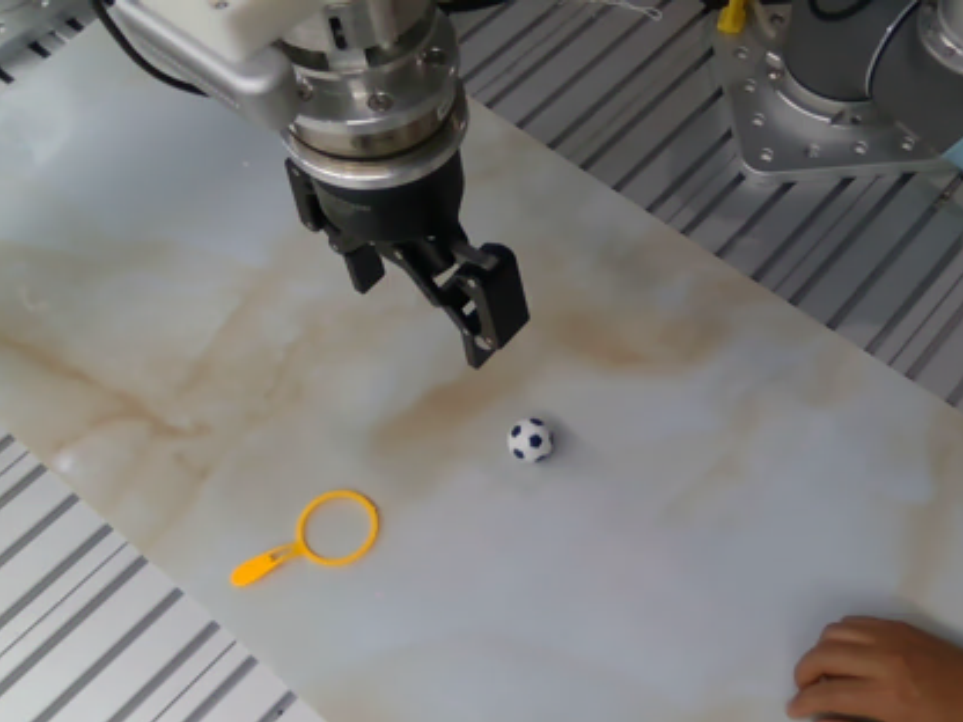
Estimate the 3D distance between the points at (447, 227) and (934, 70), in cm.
49.2
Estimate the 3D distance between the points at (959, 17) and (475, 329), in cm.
47.3
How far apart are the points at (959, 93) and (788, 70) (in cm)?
21.1
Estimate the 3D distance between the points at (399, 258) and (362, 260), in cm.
8.9
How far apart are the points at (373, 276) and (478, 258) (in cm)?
14.1
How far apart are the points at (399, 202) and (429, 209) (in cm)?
1.9
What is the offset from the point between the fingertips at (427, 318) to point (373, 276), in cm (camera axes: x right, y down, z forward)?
-3.5, -2.7, 1.0
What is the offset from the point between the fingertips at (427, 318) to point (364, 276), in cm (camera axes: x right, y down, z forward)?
-3.8, -2.5, 0.2
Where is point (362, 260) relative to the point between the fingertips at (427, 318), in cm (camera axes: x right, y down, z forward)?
-3.7, -3.4, -0.9
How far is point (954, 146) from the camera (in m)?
0.891
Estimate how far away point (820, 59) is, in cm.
96.1
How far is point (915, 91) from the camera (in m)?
0.891
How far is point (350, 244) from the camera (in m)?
0.594
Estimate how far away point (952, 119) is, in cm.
87.5
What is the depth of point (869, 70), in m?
0.920
